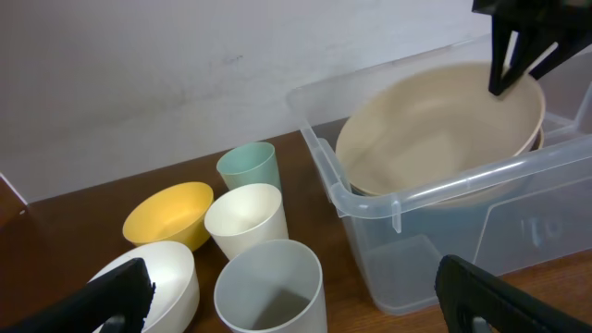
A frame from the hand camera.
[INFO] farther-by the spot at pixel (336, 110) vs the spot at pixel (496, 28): 0.129 meters
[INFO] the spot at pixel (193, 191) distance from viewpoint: 0.436 meters
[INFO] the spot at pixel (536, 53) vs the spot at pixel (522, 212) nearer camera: the spot at pixel (522, 212)
